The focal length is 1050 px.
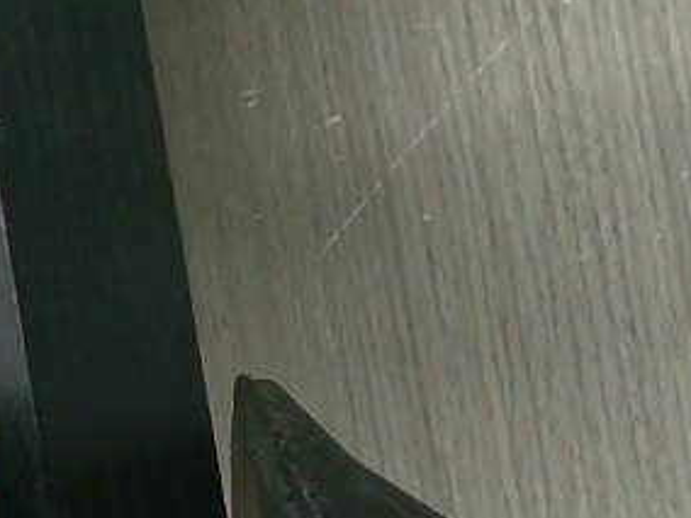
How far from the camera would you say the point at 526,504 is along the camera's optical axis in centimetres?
26.2

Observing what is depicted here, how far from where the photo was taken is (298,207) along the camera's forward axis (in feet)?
0.889

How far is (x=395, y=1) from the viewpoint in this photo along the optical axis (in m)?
0.258

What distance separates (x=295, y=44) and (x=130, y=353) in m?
0.160

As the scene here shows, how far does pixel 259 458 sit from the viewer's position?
110 millimetres

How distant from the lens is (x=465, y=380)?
263 mm

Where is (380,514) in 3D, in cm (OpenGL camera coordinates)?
(0.3, -2.2, -9.5)

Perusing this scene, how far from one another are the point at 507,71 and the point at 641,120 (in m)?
0.030

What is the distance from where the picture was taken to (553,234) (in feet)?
0.831

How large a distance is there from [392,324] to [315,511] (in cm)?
17.4

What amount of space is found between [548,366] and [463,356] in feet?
0.063

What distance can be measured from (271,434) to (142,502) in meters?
0.017

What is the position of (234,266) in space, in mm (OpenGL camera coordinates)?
(-30, -2, -278)

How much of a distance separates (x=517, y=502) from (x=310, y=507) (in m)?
0.177

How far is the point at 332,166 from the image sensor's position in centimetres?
26.7

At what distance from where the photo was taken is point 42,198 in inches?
4.59

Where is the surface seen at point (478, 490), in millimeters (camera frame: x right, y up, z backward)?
(30, -56, -266)

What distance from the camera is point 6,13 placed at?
11.8 cm
